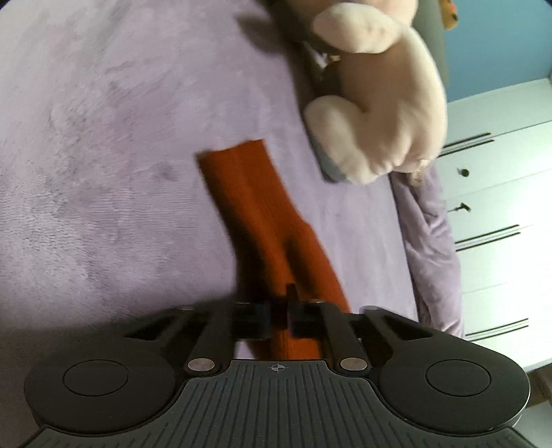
Could you estimate how far the spot at pixel (66, 251) is from the camera? Tell me briefly.
=> 6.7 centimetres.
which one closer to camera, the bed cover near (103, 137) or the pink plush toy near (386, 103)? Tell me briefly.
=> The bed cover is nearer the lens.
Looking at this photo, is the spot at pixel (425, 372) or the red sleeve near (248, 192) farther from where the picture was taken? Tell me briefly.
=> It's the red sleeve near (248, 192).
Need depth of the spot at pixel (341, 217) from the camera. Tell me briefly.
=> Roughly 29.7 centimetres from the viewpoint.
Report the depth difference of the spot at pixel (303, 248) with respect to the spot at pixel (227, 245). Tell me briefly.
=> 3.3 centimetres.
How far from the camera would you say the spot at pixel (236, 209) is? Tell me briefly.
=> The camera is 13.7 centimetres from the spot at pixel (236, 209).
